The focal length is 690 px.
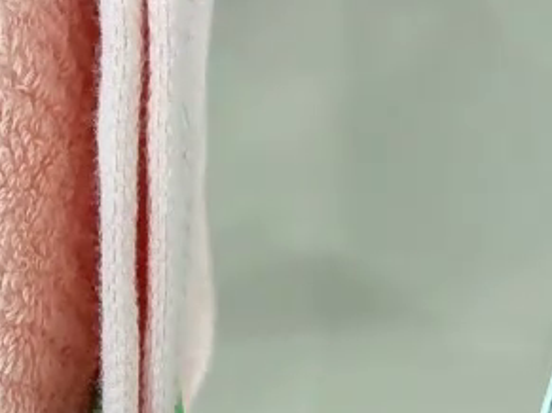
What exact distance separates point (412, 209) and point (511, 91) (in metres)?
0.115

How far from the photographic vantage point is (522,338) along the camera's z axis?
536 mm

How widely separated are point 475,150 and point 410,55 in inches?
3.32

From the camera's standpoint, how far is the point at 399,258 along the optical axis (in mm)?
517

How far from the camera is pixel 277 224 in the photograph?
1.670ft

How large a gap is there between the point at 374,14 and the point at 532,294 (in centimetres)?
25.0

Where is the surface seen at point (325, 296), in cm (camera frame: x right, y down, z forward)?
(3.9, 6.8, 52.4)

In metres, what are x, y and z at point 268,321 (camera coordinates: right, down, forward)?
(-0.005, 0.088, 0.528)

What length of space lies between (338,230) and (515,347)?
182mm

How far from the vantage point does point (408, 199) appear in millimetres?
506

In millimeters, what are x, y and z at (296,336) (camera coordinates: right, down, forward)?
(18, 101, 531)

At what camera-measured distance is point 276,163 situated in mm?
498

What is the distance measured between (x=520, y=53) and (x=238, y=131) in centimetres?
21.8

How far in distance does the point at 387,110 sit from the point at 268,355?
0.209 m

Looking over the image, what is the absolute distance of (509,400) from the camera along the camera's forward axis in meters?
0.551

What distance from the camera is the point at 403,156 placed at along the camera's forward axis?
0.498 meters

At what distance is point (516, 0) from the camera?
1.550 feet

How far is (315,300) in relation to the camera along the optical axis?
0.525 m
